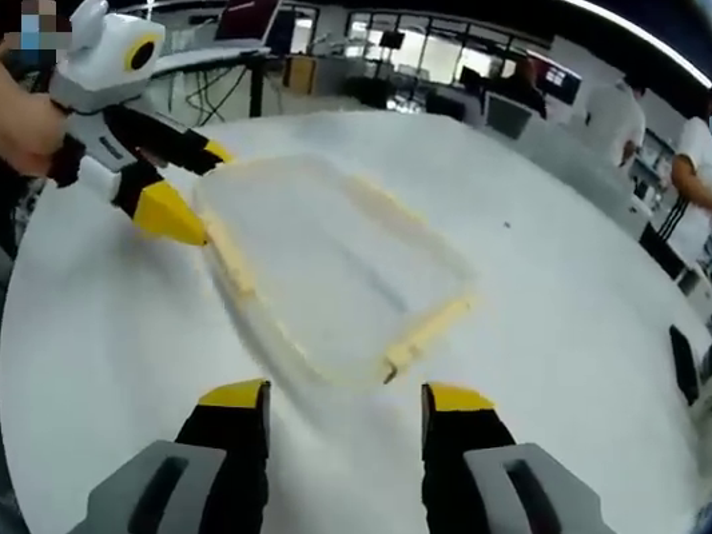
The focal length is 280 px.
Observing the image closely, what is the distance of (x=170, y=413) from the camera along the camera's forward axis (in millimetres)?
120

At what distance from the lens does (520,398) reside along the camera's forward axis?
0.542ft

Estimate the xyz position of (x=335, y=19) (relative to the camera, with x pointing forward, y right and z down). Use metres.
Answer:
(3.853, -0.304, -4.721)

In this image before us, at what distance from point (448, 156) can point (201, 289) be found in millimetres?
496

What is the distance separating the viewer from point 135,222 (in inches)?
4.96

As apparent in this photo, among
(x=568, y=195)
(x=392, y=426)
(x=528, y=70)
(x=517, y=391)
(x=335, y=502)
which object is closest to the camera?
(x=335, y=502)

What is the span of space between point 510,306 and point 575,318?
3.85 inches

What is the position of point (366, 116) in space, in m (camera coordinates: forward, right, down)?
(0.641, 0.031, -0.376)

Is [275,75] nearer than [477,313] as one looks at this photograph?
No

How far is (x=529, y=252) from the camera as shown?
0.309 meters

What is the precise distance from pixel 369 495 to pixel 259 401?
3.38 inches

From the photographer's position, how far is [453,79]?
171.65 inches

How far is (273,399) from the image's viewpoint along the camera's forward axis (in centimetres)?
14.3

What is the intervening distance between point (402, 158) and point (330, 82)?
4970mm

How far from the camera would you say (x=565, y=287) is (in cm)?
27.3

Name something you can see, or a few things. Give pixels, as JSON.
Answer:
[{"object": "container", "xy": [330, 263]}, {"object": "latch", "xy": [230, 263]}]

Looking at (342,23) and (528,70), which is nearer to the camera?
(528,70)

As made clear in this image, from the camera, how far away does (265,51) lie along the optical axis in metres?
0.435
